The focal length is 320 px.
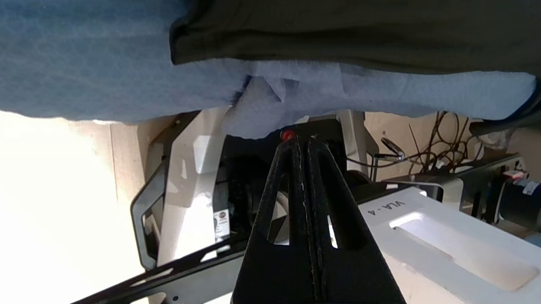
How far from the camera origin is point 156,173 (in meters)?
0.544

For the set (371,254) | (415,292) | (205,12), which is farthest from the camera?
(415,292)

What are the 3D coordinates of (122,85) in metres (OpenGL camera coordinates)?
(-0.083, 0.037, -0.182)

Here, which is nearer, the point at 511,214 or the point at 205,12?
the point at 205,12

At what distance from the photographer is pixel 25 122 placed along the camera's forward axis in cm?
59.5

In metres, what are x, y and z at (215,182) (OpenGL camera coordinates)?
(-0.103, -0.057, -0.604)

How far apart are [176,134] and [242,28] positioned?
406 mm

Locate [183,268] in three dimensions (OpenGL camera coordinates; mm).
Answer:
(-86, -116, -317)

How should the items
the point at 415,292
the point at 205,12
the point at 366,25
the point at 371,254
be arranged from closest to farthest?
the point at 371,254, the point at 205,12, the point at 366,25, the point at 415,292

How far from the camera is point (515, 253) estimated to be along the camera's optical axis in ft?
1.054

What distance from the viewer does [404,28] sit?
232 mm

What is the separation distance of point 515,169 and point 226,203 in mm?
549

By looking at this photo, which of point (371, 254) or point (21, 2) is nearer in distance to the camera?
point (371, 254)

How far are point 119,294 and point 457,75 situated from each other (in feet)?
1.224

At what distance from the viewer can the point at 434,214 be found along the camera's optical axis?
40.2 cm

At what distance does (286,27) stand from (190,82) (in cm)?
6.8

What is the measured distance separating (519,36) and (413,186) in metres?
0.233

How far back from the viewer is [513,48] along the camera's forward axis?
0.317 m

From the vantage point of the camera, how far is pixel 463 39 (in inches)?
10.77

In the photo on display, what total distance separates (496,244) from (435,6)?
26.1 centimetres

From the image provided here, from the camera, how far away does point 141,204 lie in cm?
54.7

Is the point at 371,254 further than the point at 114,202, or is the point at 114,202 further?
the point at 114,202

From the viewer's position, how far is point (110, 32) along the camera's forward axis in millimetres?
156
